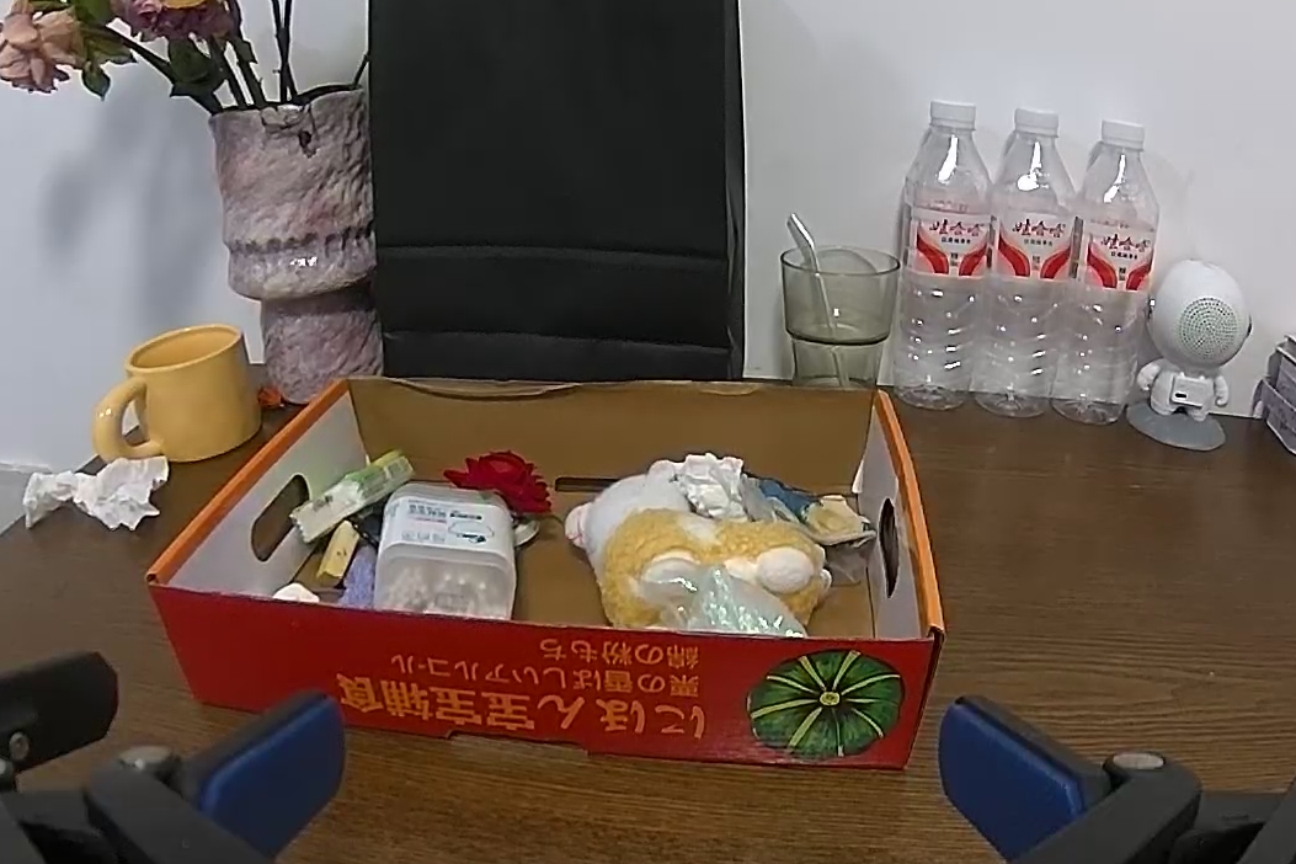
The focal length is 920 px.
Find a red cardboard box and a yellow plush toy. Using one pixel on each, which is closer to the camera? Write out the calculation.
Red cardboard box: at (550, 672), depth ≈ 34.5 cm
Yellow plush toy: at (639, 533), depth ≈ 40.9 cm
Compare the depths: 34.5 < 40.9
Closer to the camera: red cardboard box
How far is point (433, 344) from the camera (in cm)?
64.9
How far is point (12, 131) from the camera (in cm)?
75.3
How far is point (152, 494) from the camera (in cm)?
57.6
